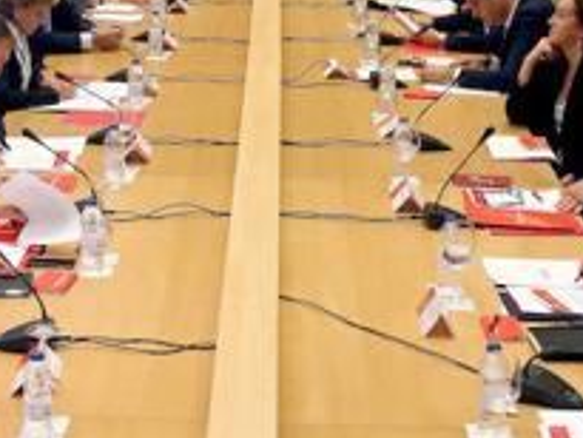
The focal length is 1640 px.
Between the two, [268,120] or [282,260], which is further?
[268,120]

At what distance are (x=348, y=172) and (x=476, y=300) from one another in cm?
130

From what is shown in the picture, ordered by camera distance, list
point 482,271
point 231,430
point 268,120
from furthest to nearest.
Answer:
point 268,120, point 482,271, point 231,430

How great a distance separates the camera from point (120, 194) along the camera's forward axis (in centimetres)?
478

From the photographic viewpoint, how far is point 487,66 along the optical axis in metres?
6.98

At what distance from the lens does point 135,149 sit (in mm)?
5115

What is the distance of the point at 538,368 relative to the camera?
344 cm

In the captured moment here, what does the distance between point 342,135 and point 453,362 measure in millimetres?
2191

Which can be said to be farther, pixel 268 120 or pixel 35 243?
pixel 268 120

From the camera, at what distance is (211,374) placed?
3428 mm

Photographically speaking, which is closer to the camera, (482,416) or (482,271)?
(482,416)

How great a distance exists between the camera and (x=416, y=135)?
17.9ft

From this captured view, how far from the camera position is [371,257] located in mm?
4295

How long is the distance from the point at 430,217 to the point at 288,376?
1.19 m

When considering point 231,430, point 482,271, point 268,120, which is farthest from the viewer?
point 268,120

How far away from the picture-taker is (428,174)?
5.18 metres

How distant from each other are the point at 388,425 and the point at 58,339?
0.80m

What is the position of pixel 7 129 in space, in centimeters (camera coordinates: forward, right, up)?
(552, -96, 30)

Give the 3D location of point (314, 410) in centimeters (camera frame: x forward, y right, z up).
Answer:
(331, 5, -39)

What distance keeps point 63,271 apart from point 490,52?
3734mm

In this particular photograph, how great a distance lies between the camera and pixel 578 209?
477cm

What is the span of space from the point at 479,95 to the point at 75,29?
6.23 ft

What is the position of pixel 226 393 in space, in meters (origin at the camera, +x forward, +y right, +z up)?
(3.09, -0.12, -0.33)
